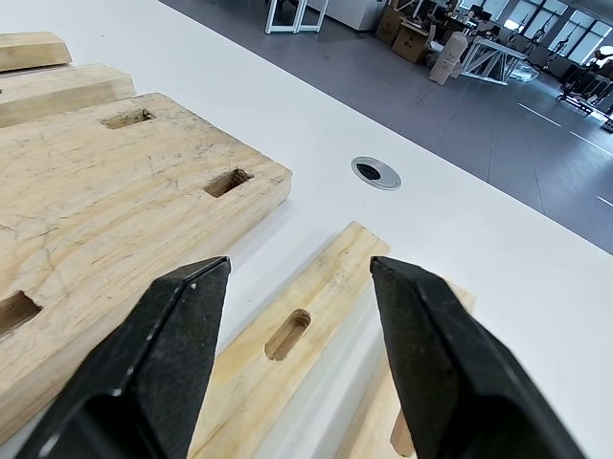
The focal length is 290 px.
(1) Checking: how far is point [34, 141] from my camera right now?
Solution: approx. 6.6 in
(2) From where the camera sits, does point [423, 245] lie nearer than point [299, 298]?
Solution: no
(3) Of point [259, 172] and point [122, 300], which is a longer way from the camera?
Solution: point [259, 172]
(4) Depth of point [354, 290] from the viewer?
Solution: approx. 6.8 in
